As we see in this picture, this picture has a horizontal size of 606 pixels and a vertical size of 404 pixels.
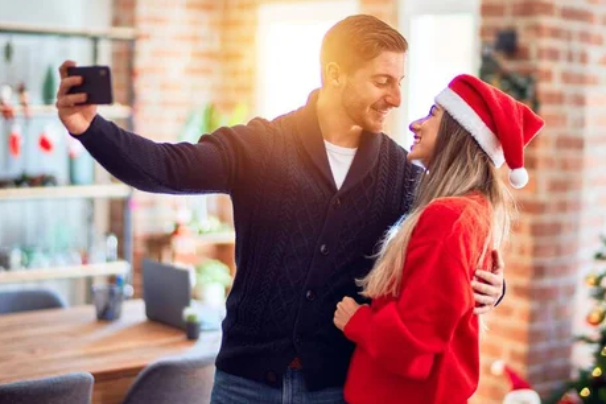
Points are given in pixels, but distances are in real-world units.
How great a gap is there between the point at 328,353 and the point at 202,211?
370cm

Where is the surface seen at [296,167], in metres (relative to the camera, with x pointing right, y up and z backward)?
(-0.02, 0.08, -2.27)

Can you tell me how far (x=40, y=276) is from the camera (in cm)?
518

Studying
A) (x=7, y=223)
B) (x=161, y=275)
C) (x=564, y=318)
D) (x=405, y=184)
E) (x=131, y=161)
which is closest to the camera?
(x=131, y=161)

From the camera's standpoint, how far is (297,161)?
2281 millimetres

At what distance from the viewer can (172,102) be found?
5.94 m

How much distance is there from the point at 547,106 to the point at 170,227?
2.52m

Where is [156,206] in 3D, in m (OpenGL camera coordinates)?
(-0.87, -0.03, -5.88)

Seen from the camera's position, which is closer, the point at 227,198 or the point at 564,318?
the point at 564,318

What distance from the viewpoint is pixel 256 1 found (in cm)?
591

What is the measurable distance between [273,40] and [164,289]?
2622 millimetres

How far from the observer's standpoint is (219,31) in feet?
20.2

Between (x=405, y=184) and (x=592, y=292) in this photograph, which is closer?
(x=405, y=184)

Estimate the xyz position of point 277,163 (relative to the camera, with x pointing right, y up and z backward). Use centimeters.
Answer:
(-6, 9, -226)

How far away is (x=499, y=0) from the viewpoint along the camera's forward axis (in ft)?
14.1

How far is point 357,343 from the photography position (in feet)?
7.32

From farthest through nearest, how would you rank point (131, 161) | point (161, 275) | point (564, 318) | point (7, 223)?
point (7, 223), point (564, 318), point (161, 275), point (131, 161)

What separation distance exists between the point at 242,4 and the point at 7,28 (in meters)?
1.57

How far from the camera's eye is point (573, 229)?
14.6 ft

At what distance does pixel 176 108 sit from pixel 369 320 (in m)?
4.07

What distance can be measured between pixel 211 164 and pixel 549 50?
246 centimetres

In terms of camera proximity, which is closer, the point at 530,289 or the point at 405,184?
the point at 405,184

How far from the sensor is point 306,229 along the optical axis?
225cm
